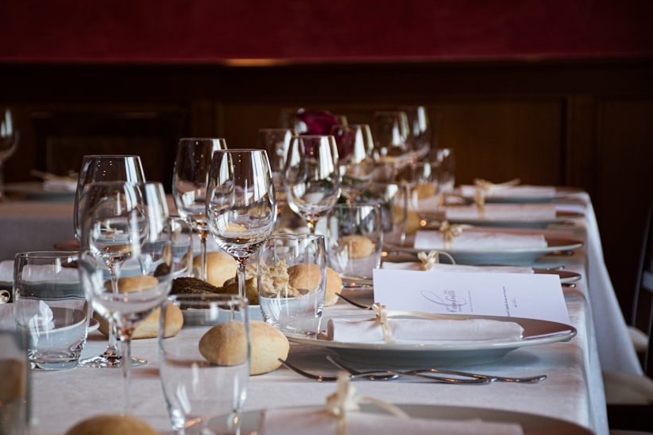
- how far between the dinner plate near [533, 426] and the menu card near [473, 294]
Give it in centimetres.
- Roughly 54.4 centimetres.
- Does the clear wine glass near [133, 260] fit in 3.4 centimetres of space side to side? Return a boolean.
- False
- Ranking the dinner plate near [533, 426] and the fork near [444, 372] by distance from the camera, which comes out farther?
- The fork.
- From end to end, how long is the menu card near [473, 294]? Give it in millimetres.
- Roughly 215 millimetres.
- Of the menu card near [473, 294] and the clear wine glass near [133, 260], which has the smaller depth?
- The clear wine glass.
